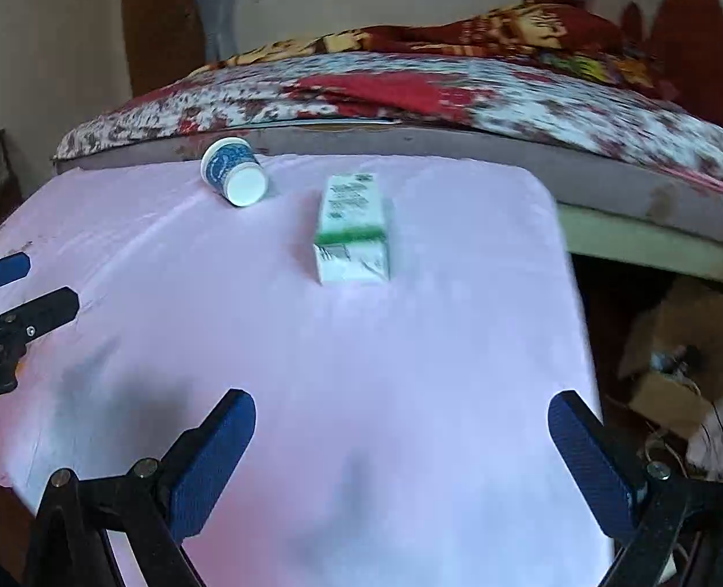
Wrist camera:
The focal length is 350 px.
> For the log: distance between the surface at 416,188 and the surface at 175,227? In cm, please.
The real-world distance between the surface at 416,188 and the surface at 175,227 is approximately 29.0 cm.
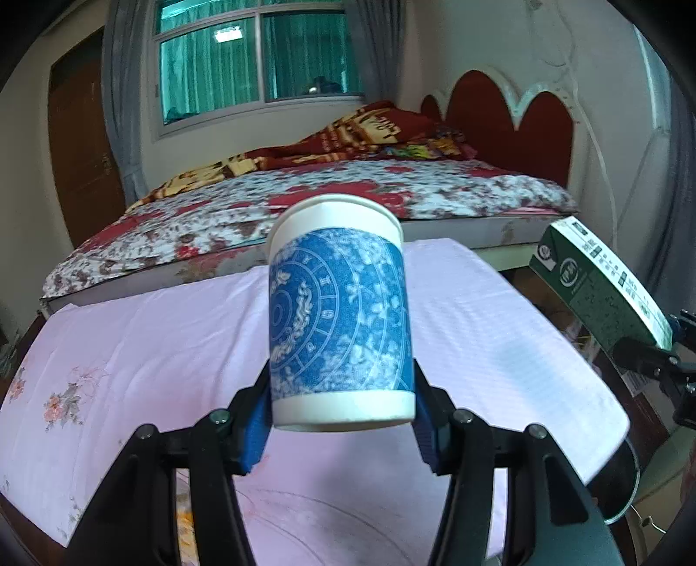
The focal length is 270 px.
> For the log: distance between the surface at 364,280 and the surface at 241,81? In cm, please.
The real-world distance between the surface at 364,280 and the surface at 241,81 is approximately 216.3 cm.
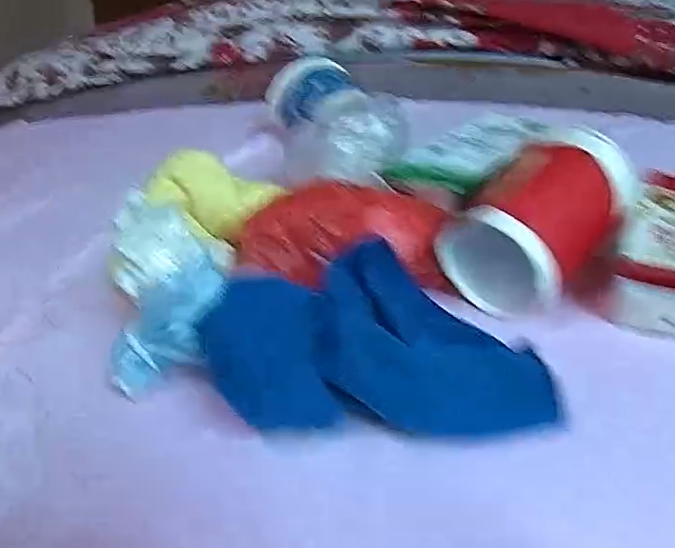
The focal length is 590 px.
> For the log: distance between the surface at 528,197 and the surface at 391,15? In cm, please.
The real-world distance between the surface at 528,197 and the surface at 391,15 is approximately 45.2 cm.
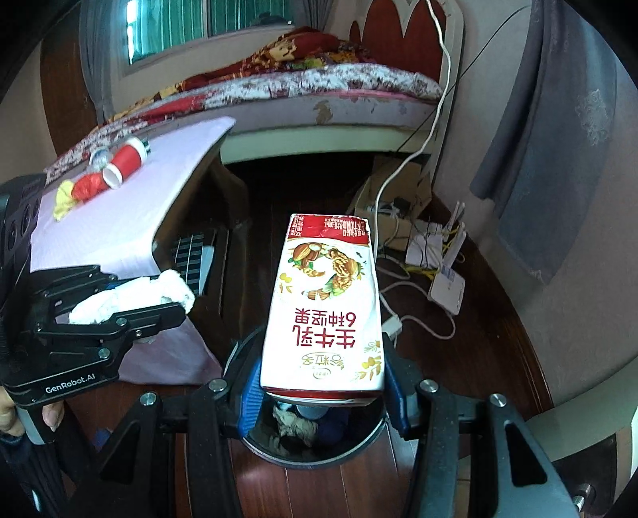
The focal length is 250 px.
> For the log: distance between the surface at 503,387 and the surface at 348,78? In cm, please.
The real-world distance between the surface at 503,387 and the surface at 348,78 is approximately 102.2 cm.
